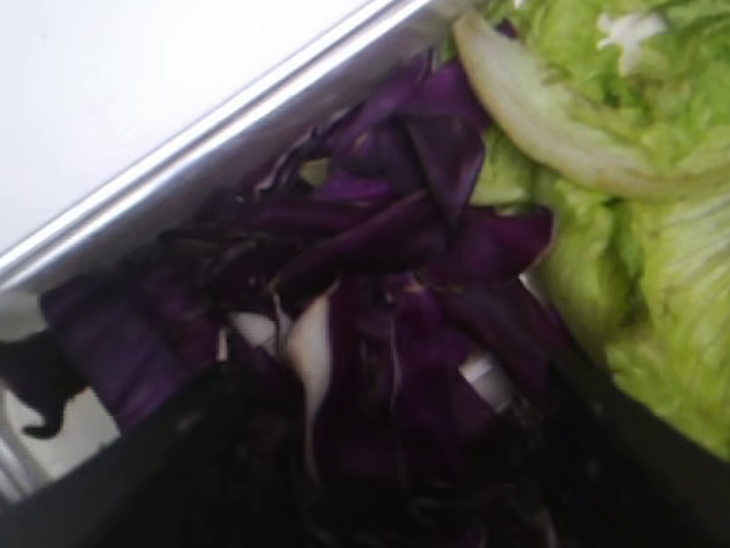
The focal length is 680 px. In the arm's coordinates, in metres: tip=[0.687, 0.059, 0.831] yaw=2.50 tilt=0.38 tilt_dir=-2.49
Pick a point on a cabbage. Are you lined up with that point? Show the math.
Cabbage: pixel (379, 325)
Where the gripper would land: (390, 392)
Gap right in the picture ≈ -0.002 m
Gap up in the picture ≈ 0.012 m
Picture right, in the arm's axes = (cos(yaw), sin(yaw)) = (cos(2.50), sin(2.50)) = (-0.801, 0.598)
Picture up, in the arm's axes = (-sin(yaw), cos(yaw)) = (-0.598, -0.801)
Move = gap right × picture right + gap up × picture up = -0.002 × (-0.801, 0.598) + 0.012 × (-0.598, -0.801) = (-0.006, -0.011) m
Target = tip + move = (0.687, 0.059) + (-0.006, -0.011) = (0.681, 0.048) m
Length of the move = √((-0.006)² + (-0.011)²) = 0.013 m
Lined up (within 0.02 m)? 0.013 < 0.02, so yes
